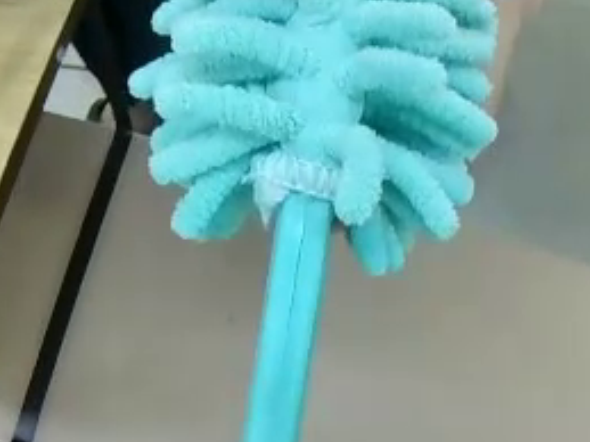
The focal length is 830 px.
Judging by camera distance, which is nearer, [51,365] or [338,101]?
[338,101]

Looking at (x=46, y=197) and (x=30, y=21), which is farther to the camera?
(x=46, y=197)

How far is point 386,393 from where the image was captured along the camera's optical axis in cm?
45.3

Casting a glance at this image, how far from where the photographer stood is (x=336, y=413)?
0.451 m

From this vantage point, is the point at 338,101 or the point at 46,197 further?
the point at 46,197

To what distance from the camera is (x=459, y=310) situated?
1.534ft

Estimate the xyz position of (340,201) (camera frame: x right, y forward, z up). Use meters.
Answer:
(0.007, 0.135, 0.003)

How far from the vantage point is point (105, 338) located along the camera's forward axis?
0.468m

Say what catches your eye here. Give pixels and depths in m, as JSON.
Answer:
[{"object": "teal fluffy duster", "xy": [329, 64], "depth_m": 0.141}]

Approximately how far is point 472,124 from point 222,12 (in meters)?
0.048

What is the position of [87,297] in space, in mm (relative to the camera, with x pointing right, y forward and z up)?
(-122, 476, -44)

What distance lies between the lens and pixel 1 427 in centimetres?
45.3

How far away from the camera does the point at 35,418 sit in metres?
0.454

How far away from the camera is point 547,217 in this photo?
49.68 inches

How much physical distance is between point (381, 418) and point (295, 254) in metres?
0.333

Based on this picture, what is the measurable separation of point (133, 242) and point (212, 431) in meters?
0.122

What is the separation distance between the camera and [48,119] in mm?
518

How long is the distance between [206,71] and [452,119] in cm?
4.3
